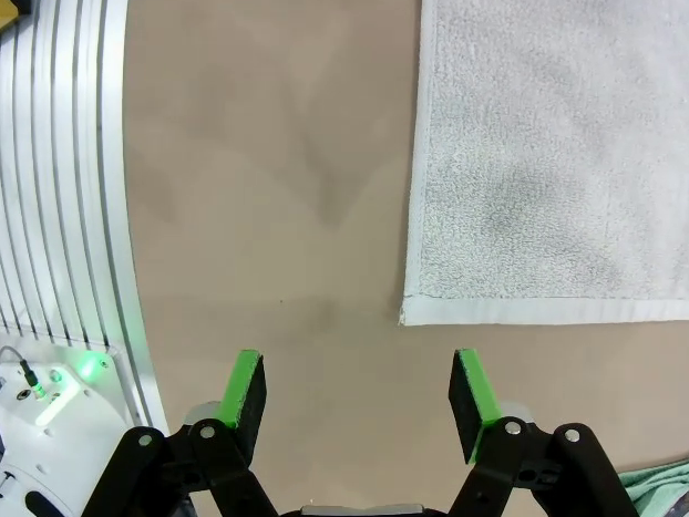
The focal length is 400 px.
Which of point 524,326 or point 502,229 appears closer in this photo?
point 502,229

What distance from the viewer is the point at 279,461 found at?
0.254 meters

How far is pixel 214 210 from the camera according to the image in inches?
7.52

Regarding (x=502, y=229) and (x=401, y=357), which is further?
(x=401, y=357)

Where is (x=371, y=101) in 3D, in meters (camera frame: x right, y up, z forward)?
(0.012, 0.071, 0.172)

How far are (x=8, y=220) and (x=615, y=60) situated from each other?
21.78 inches

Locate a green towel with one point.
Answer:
[665,482]

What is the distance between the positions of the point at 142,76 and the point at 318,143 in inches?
3.77

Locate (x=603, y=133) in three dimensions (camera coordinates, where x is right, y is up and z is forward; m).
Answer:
(0.135, 0.066, 0.172)

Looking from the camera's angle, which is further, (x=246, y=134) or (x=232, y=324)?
(x=232, y=324)

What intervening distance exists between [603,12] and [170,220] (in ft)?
0.829

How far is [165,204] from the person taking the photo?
189 mm

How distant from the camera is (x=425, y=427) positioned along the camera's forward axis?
241 mm

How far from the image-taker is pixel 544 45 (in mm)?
158

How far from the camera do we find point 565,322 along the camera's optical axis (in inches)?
8.32

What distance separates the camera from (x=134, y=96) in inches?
6.67

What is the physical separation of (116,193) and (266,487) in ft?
0.931

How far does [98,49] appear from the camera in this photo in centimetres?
27.6
